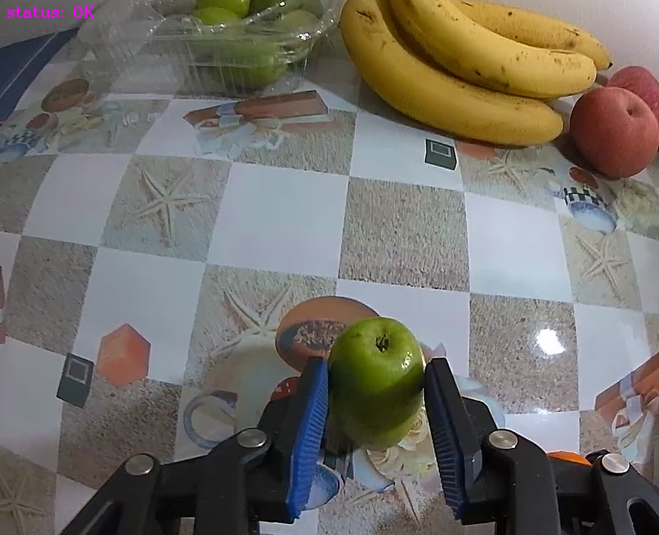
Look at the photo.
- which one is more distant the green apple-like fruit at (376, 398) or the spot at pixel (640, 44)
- It's the spot at pixel (640, 44).
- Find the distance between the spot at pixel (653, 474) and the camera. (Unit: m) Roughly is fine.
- Roughly 0.14 m from the viewpoint.
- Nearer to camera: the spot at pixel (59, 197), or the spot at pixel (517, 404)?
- The spot at pixel (517, 404) is the nearer one.
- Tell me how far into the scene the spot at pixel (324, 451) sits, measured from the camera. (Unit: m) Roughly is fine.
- The spot at pixel (324, 451) sits about 0.15 m away.
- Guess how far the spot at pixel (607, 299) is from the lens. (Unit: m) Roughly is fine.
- Close to 0.19 m.
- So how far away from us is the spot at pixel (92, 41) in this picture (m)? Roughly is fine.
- The spot at pixel (92, 41) sits about 0.20 m away.
